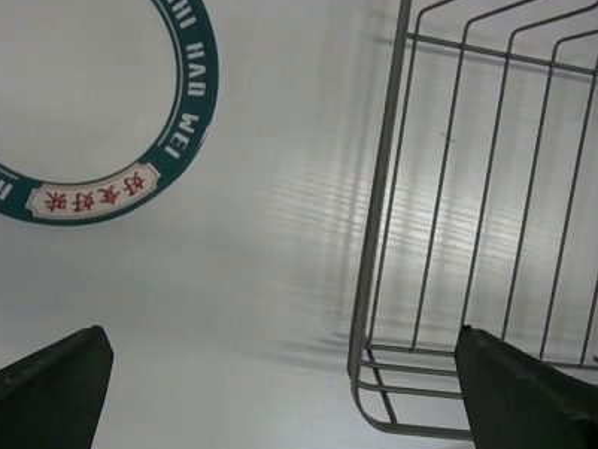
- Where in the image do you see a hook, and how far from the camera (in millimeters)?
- There isn't a hook in this view.
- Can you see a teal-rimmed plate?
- Yes
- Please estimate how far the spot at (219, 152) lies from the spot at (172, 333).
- 117 millimeters
